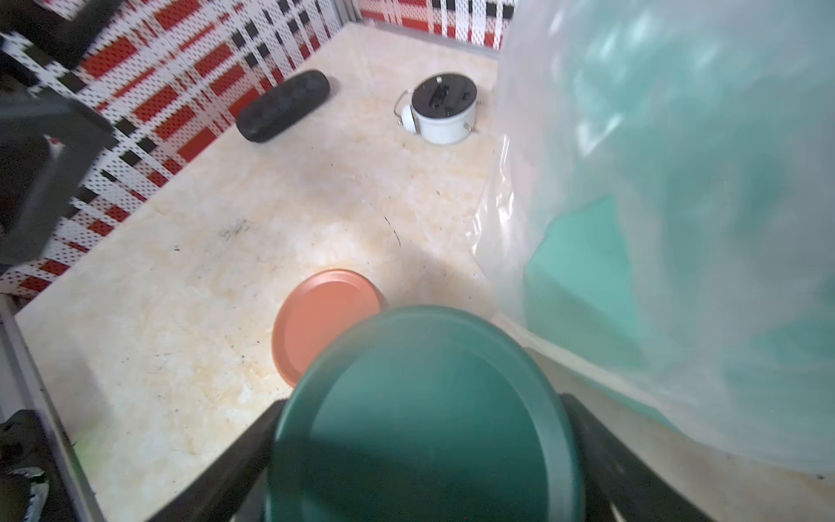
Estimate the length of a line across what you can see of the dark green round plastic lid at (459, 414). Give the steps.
True size ≈ 7.7 cm
Endpoints: (282, 414), (565, 414)
Size in pixels = 565 - 282 = 283 px
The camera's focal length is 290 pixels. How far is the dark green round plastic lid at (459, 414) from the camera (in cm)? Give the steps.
Depth = focal length · true size / size in pixels = 290 · 7.7 / 283 = 7.9 cm
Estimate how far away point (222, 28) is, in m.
0.50
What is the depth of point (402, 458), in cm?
7.9
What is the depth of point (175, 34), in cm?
45.8
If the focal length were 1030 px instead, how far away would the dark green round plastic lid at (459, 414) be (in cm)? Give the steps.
Depth = focal length · true size / size in pixels = 1030 · 7.7 / 283 = 28.0 cm
